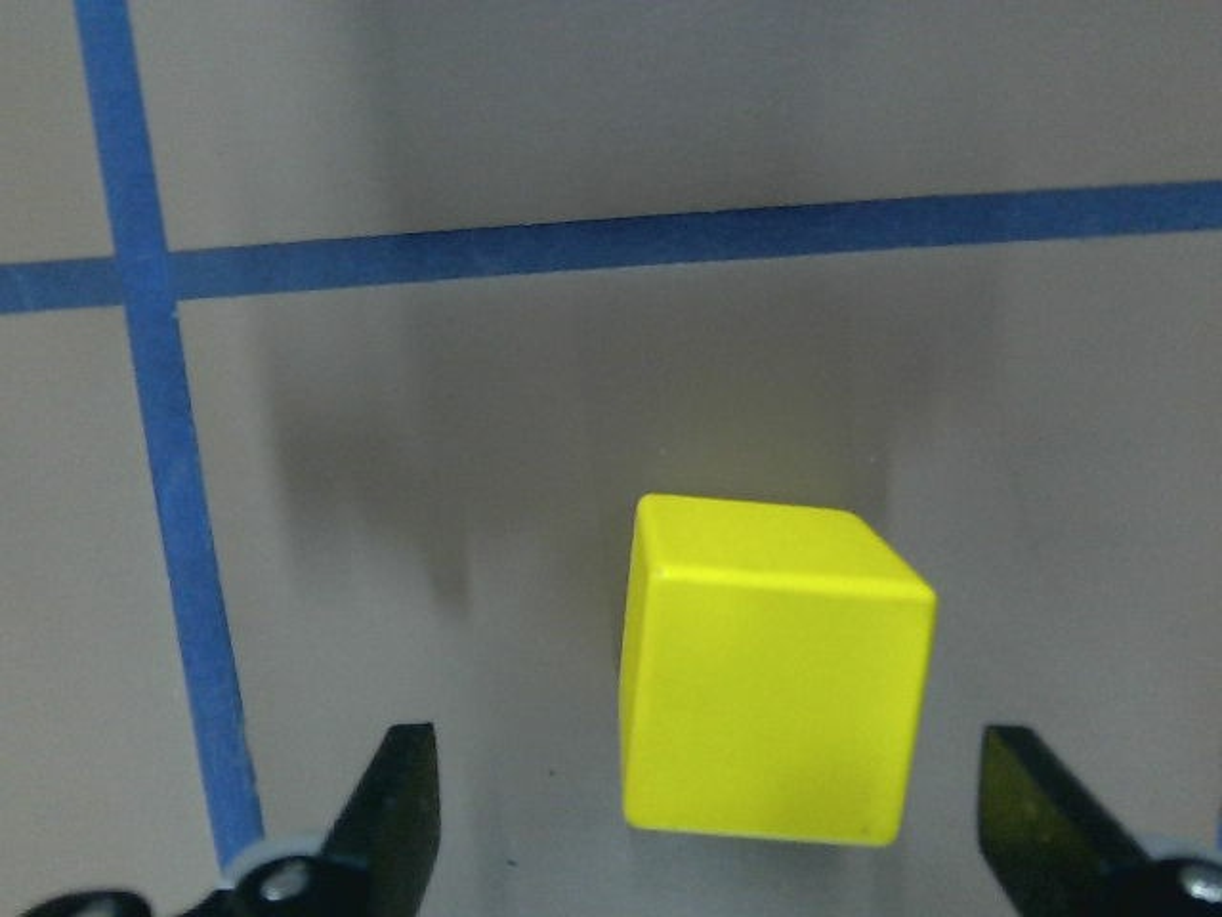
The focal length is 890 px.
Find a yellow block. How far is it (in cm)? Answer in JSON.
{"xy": [774, 669], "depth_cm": 15.2}
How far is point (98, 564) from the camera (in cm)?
19.6
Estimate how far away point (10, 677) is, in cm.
20.0
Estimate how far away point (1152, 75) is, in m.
0.181
